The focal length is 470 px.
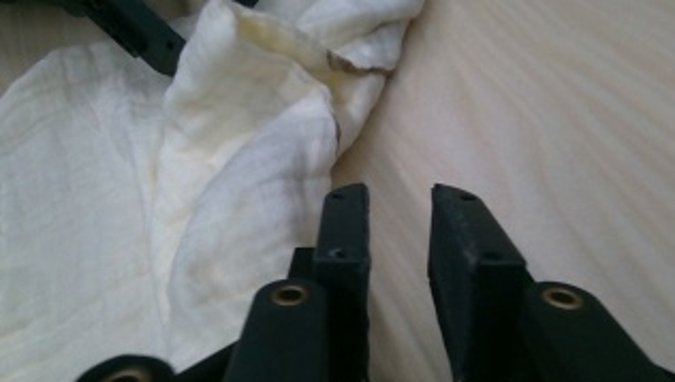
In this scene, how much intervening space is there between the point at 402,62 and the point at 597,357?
0.15 metres

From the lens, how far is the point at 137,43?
0.18 metres

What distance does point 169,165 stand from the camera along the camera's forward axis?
0.523 feet

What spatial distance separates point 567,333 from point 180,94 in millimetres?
127

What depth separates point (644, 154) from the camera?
149 mm

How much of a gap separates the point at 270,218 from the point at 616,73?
14.1cm

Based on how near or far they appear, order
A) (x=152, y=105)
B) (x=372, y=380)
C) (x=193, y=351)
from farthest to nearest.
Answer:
1. (x=152, y=105)
2. (x=372, y=380)
3. (x=193, y=351)

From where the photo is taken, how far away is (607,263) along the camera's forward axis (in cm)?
13.2

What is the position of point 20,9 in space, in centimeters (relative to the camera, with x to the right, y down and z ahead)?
(-18.0, -10.3, 26.6)

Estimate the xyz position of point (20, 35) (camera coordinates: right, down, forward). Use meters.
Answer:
(-0.170, -0.084, 0.251)

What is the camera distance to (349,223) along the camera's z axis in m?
0.08

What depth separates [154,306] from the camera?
0.15m

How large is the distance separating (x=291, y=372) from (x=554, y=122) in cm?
14.2

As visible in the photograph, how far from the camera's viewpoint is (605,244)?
0.444 feet

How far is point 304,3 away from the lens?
0.22 m

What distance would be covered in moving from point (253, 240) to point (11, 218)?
0.13 m

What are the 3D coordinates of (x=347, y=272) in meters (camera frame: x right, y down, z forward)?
(0.001, 0.012, 0.071)

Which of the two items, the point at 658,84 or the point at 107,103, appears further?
the point at 107,103

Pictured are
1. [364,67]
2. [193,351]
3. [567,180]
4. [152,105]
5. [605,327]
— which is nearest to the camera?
[605,327]

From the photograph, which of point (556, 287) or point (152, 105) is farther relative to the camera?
point (152, 105)

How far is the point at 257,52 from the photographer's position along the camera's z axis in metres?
0.13

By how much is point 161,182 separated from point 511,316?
0.13 meters

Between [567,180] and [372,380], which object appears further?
[567,180]
